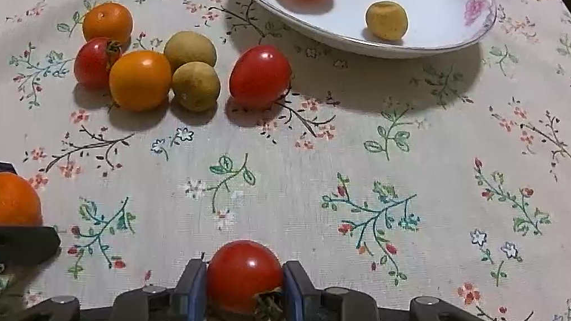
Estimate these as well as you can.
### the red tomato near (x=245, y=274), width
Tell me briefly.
I'd estimate 2.6 cm.

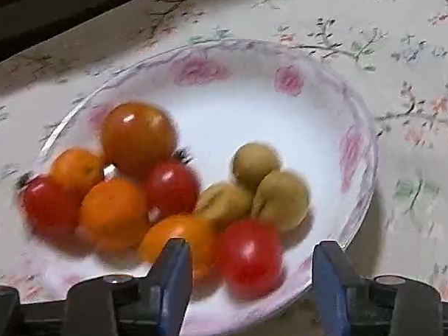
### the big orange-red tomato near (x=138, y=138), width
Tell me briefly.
I'd estimate 4.1 cm.

